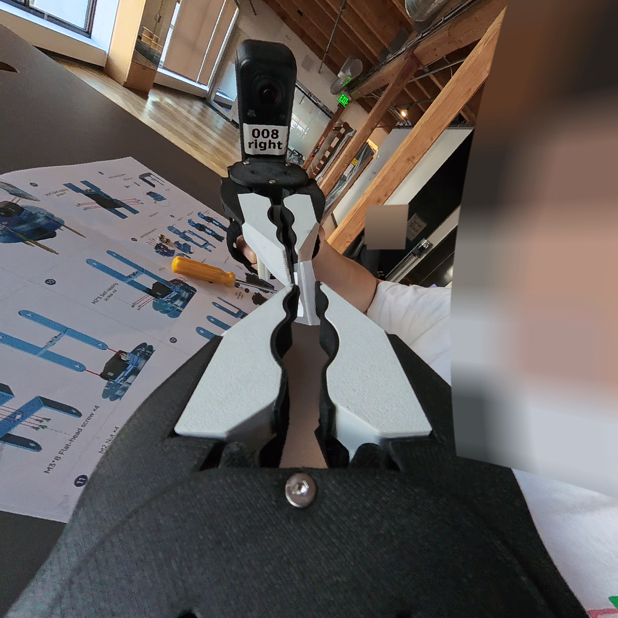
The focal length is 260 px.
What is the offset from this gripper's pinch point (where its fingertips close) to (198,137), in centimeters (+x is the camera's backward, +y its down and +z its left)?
(-481.9, -327.2, 211.9)

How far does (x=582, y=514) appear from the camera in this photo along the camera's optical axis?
0.573 ft

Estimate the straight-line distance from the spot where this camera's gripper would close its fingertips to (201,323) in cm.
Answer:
12.7

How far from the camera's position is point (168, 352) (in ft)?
0.65

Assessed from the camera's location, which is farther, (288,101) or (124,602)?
(288,101)

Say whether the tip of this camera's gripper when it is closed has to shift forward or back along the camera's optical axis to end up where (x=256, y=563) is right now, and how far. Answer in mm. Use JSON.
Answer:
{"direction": "back", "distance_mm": 111}

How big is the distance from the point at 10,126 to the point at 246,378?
1.393 ft

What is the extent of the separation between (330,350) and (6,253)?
0.23 metres

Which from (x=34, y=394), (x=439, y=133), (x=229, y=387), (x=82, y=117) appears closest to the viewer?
(x=229, y=387)

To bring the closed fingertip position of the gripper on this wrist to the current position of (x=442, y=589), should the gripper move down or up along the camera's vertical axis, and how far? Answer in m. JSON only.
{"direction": "down", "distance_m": 0.056}

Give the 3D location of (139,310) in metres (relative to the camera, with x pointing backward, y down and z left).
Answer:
(-0.204, 0.001, 0.134)

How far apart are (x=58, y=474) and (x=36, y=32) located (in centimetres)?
576.0

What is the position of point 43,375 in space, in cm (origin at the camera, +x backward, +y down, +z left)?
(-14.6, 3.8, 15.0)

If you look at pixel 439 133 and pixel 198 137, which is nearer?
pixel 439 133

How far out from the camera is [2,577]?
0.10m

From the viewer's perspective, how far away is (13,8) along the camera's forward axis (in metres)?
3.05

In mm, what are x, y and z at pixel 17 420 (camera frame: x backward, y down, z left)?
(-130, 56, 145)

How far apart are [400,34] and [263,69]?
623.4 cm

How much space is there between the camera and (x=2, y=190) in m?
0.20

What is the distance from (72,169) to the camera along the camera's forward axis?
292 millimetres

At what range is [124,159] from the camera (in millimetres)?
379

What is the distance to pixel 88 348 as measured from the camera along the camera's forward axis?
0.550 ft

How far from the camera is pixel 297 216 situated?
20.7cm

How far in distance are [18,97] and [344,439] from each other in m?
0.55

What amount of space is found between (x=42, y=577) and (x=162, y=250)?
0.29m

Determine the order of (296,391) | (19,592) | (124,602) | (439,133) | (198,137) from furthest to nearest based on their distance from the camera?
(198,137) → (439,133) → (296,391) → (19,592) → (124,602)

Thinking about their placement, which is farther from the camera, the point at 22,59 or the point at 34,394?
the point at 22,59
